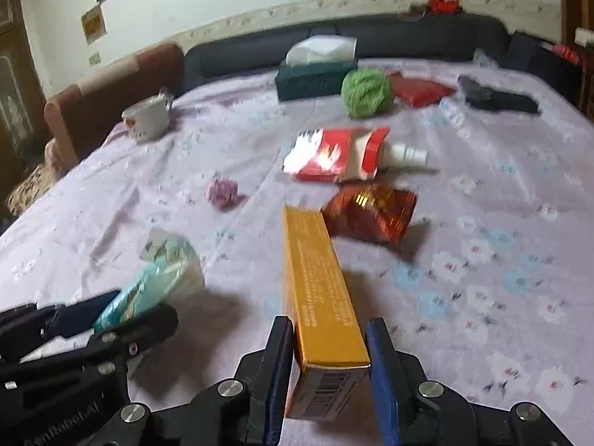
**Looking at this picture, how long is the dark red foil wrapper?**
5.7 centimetres or so.

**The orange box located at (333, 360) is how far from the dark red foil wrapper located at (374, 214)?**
Straight line: 12.6 centimetres.

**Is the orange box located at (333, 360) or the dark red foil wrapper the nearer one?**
The orange box, it seems.

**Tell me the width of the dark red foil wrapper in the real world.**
Best guess: 3.7 centimetres.

